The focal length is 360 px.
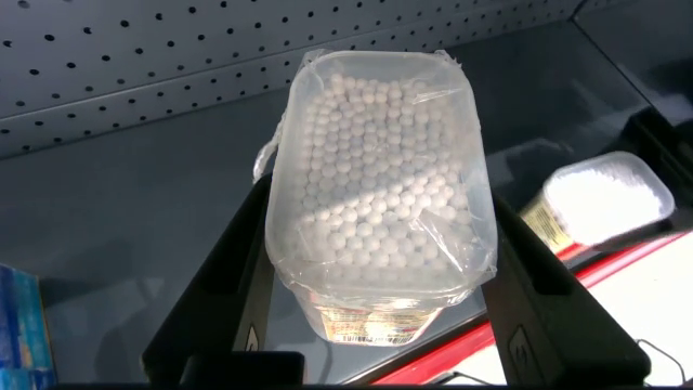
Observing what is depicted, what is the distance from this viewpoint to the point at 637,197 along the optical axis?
291mm

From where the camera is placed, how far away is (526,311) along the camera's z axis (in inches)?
3.47

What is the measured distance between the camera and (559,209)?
0.952 feet

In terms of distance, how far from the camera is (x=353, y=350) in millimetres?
285

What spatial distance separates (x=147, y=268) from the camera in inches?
11.61

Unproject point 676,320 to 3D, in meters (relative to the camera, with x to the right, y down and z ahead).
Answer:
(0.336, 0.121, 0.355)

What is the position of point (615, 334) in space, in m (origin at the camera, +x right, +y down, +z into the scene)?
(0.059, 0.029, 0.077)

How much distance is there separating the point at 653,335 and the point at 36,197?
59.0cm

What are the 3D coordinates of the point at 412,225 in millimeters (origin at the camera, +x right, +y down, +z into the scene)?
(19, 7, 103)

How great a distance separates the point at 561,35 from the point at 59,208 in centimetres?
63.0

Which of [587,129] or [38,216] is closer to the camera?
[38,216]

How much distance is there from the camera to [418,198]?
106mm

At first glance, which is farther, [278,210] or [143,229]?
[143,229]

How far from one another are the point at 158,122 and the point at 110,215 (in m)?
0.10

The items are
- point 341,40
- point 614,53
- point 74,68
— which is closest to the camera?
point 74,68

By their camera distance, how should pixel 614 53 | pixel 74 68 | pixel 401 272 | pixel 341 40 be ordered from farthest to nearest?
pixel 614 53 > pixel 341 40 > pixel 74 68 > pixel 401 272

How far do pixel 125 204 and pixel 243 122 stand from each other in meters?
0.13

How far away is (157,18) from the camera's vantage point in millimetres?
272

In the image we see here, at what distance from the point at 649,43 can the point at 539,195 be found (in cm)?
40.2

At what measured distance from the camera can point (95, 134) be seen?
13.19 inches

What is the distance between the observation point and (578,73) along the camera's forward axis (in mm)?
459

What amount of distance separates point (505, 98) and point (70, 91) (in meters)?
0.44

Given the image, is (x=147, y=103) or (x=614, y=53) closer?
(x=147, y=103)
